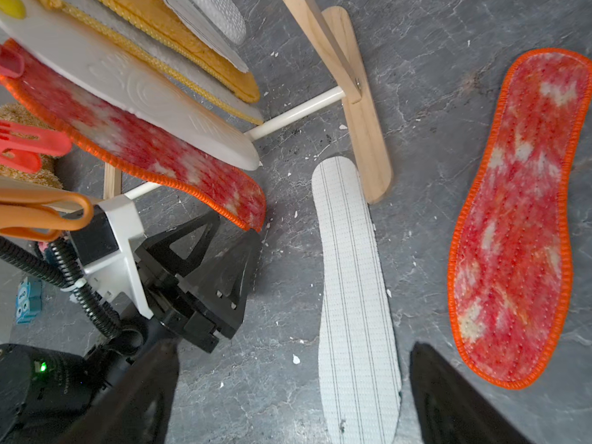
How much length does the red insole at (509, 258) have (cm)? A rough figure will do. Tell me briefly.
Around 25 cm long.
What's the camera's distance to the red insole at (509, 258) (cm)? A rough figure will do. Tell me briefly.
Somewhere near 23 cm.
